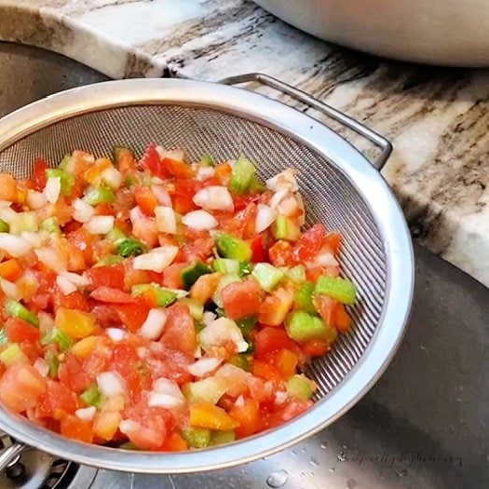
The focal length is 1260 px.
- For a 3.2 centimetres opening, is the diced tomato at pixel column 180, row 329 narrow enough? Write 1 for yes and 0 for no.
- 1
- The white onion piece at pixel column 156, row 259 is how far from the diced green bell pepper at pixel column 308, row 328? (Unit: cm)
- 7.7 centimetres
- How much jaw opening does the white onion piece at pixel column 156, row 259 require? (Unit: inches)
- 0.4 inches
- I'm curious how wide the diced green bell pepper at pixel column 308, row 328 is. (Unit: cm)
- 1.2 centimetres
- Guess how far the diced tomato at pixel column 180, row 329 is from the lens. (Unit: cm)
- 55.1 centimetres
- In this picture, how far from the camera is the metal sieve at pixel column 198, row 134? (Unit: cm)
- 63.1 centimetres
